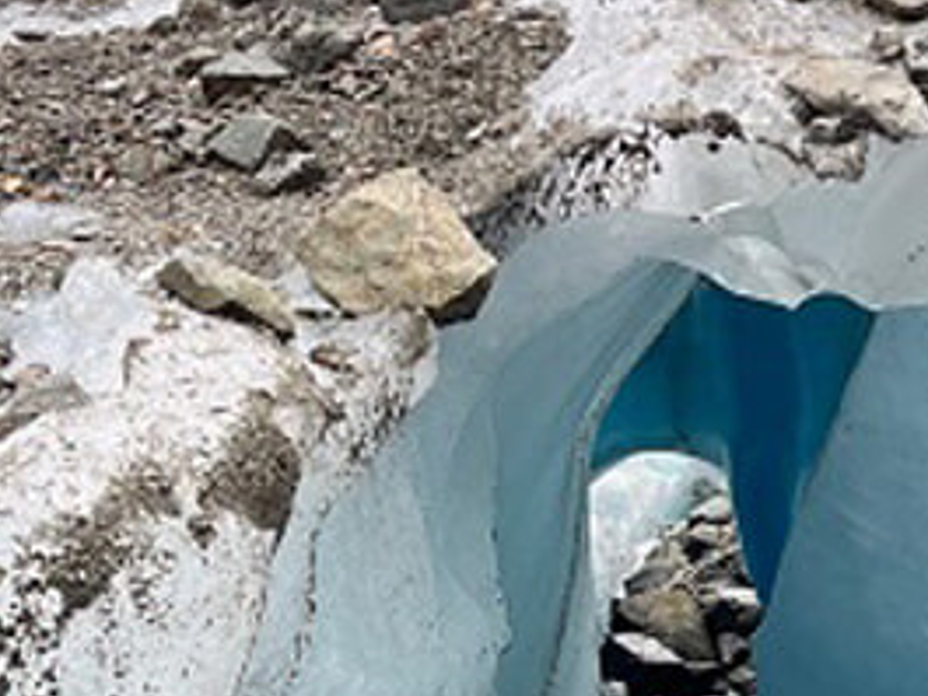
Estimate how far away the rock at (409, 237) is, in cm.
578.5
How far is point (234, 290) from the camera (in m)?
5.535
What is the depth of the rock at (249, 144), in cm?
626.2
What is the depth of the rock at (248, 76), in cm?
660.9
